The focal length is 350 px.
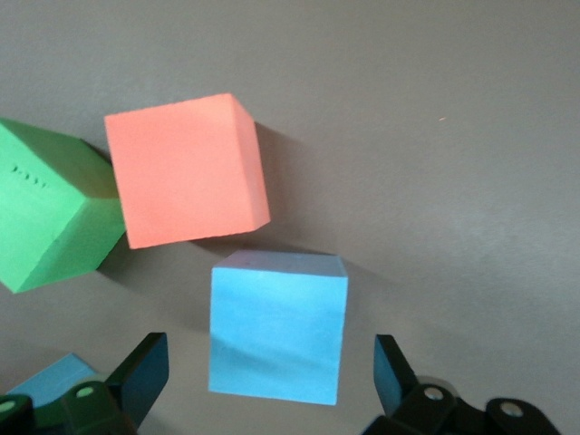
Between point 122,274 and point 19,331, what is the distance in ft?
0.273

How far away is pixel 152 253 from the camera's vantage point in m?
0.223

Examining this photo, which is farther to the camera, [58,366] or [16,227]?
[58,366]

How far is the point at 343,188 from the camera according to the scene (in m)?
0.212

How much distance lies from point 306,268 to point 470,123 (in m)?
0.131

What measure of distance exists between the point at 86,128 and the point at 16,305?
0.127 metres

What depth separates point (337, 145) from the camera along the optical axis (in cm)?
21.0

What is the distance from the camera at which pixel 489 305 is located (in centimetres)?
21.1

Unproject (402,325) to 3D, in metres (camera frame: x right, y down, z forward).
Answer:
(0.068, 0.064, 0.215)

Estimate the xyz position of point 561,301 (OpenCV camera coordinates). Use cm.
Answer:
(16.0, 4.8, 20.8)

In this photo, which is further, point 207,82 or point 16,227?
point 207,82

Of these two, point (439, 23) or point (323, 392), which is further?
point (439, 23)

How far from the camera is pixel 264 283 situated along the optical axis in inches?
6.15

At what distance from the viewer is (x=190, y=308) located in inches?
8.79

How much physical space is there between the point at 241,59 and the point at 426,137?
120mm

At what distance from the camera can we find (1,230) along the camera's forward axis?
0.166m

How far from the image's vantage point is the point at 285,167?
8.40 inches

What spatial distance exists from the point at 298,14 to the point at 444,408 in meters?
0.210

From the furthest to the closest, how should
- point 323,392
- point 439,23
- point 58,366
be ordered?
point 58,366, point 439,23, point 323,392

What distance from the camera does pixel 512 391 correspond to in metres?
0.213

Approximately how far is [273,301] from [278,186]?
8.1 centimetres

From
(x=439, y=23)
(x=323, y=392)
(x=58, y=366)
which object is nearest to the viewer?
(x=323, y=392)

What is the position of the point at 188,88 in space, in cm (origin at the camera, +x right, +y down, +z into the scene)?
(-6.4, -8.2, 21.4)
